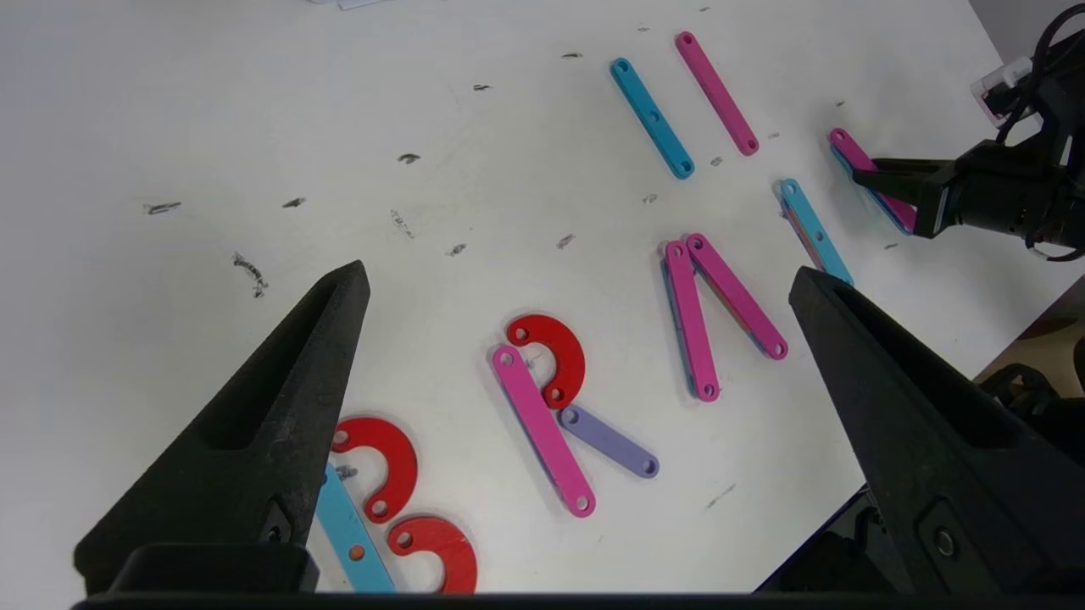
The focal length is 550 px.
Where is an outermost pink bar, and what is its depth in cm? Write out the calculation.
Location: (680, 265)
Endpoints: (673, 241), (708, 400)
Apparent size = sqrt((708 - 673)**2 + (400 - 241)**2) = 163 px
Real size ~ 12.9 cm
Distance = focal length * real size / apparent size = 550 * 12.9 / 163 = 43.5 cm
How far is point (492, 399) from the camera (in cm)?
38.4
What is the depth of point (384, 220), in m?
0.386
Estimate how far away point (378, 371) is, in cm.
36.3
